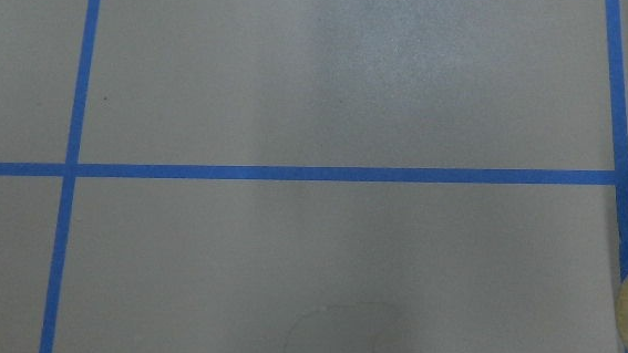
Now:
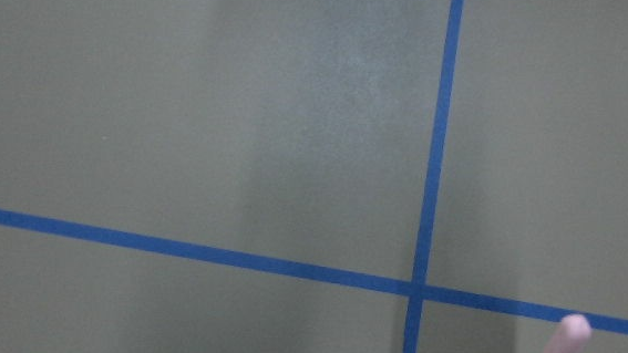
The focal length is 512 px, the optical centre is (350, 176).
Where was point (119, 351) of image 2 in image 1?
[347, 274]
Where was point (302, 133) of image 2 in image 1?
[474, 44]
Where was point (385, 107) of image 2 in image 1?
[553, 3]
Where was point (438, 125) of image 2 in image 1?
[611, 11]
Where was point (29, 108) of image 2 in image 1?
[213, 70]
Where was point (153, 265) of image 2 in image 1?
[359, 192]
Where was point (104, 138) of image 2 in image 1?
[287, 84]
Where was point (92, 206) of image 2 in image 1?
[291, 148]
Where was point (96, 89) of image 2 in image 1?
[269, 40]
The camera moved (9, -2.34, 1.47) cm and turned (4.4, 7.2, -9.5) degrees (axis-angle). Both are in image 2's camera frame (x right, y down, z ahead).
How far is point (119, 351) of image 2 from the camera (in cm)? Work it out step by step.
Same point in image 1: (347, 274)
Lens distortion: small
Without the rotation = (347, 274) rotated by (-4.4, -7.2, 9.5) degrees = (262, 309)
Shift in x = 262 − 119 = 143 px
Pixels from centre = 262 − 350 = -88 px
Depth = (focal length × move right − pixels from centre × move ahead) ÷ shift = (512 × 9 − (-88) × 1.47) ÷ 143 = (4608 − (-129.36)) ÷ 143 = 4737.36 ÷ 143 = 33.1 cm
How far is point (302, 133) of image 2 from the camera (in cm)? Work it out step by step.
Same point in image 1: (474, 44)
Lens distortion: small
Without the rotation = (474, 44) rotated by (-4.4, -7.2, 9.5) degrees = (422, 104)
Shift in x = 422 − 302 = 120 px
Pixels from centre = 422 − 350 = 72 px
Depth = (focal length × move right − pixels from centre × move ahead) ÷ shift = (512 × 9 − 72 × 1.47) ÷ 120 = (4608 − 105.84) ÷ 120 = 4502.16 ÷ 120 = 37.5 cm
